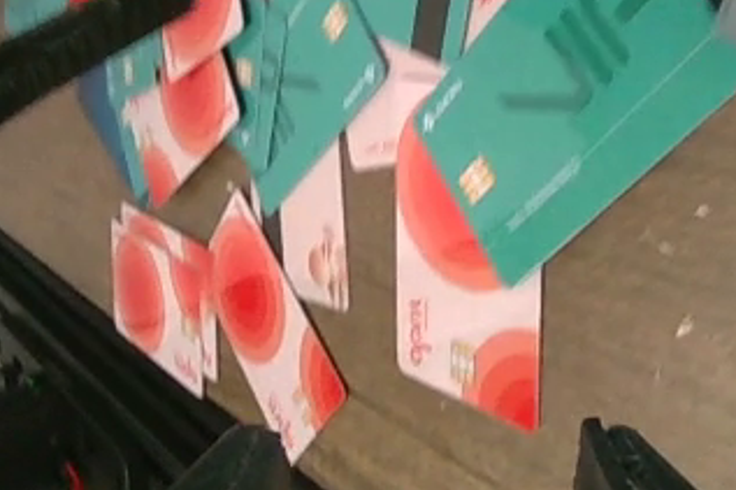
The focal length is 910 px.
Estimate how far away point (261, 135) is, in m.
0.307
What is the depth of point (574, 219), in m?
0.207
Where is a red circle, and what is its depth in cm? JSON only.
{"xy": [244, 272], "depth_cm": 32.9}
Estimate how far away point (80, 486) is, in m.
0.455
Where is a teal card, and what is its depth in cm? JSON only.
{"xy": [600, 63], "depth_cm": 19.8}
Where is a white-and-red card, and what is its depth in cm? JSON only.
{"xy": [291, 372], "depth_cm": 31.0}
